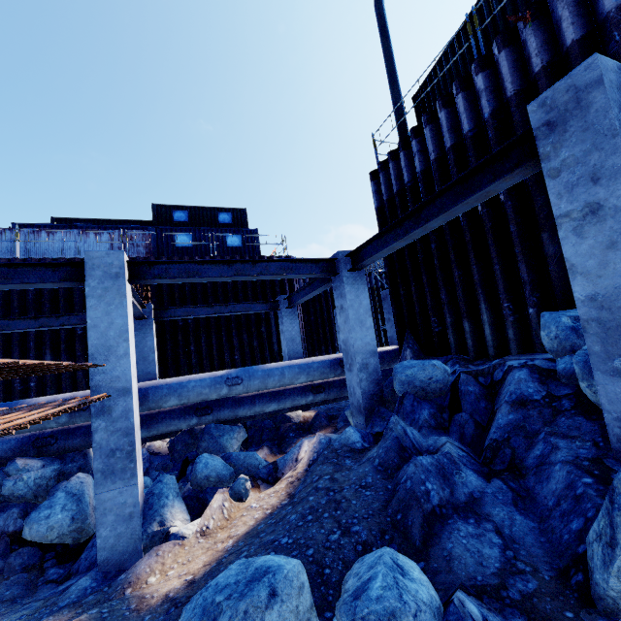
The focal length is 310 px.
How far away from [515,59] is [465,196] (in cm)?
372

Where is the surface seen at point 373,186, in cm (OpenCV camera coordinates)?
(201, -397, 995)

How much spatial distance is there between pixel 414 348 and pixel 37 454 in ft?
30.0

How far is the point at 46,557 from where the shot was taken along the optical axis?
216 inches

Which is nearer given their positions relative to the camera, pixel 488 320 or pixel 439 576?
pixel 439 576

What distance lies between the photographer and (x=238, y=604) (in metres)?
1.89

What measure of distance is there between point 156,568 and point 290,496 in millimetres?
2041

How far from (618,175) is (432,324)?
222 inches

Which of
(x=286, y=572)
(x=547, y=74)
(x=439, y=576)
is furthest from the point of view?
(x=547, y=74)

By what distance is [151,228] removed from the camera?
17.3 metres

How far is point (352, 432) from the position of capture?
5.90 metres

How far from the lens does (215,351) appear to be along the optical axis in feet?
49.6

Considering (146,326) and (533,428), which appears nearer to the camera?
(533,428)

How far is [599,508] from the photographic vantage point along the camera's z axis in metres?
2.40

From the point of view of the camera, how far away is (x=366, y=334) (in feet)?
23.6

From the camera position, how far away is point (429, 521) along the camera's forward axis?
3.07 m

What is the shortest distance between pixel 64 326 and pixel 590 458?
12.0 metres

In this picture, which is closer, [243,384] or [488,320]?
[488,320]

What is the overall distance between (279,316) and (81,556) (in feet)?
27.4

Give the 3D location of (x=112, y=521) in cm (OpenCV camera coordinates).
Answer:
(-314, 333, 491)

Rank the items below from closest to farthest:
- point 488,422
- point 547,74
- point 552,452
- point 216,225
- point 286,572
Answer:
1. point 286,572
2. point 552,452
3. point 488,422
4. point 547,74
5. point 216,225

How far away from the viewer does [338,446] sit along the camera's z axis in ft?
18.5

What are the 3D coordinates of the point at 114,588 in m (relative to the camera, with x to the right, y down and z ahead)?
(-2.62, 3.73, 4.17)
